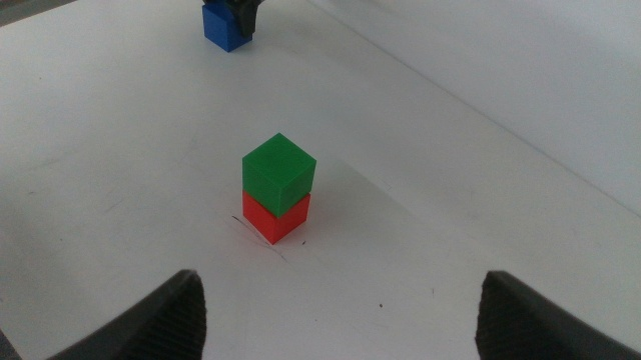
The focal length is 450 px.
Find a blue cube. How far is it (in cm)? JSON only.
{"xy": [218, 21], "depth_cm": 63.2}
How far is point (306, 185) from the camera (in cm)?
44.5
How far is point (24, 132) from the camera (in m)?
0.534
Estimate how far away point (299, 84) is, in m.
0.650
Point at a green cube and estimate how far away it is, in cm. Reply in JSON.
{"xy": [278, 166], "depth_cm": 42.0}
